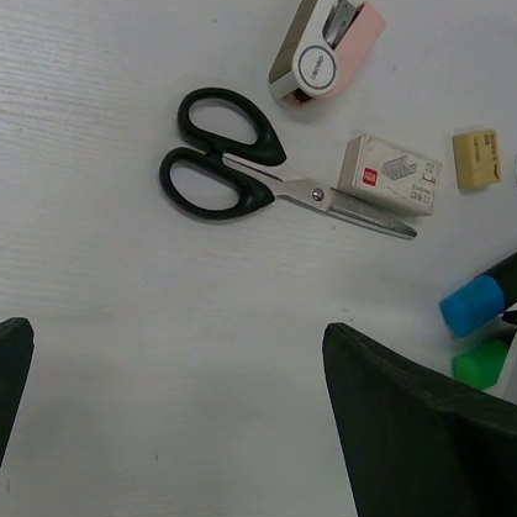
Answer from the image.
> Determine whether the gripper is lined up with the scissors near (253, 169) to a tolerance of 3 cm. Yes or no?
No.
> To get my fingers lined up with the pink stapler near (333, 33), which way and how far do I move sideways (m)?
Maybe 0.075 m to the right.
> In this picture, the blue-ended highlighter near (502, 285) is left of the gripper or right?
From what I can see, right.
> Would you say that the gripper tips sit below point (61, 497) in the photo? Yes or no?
No.
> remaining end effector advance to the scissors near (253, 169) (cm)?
11.7 cm ahead.
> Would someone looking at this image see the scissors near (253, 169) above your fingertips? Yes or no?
Yes.
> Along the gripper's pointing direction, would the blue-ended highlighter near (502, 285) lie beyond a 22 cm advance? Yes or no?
No.
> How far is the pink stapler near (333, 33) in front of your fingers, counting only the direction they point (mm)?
Something like 163 mm.
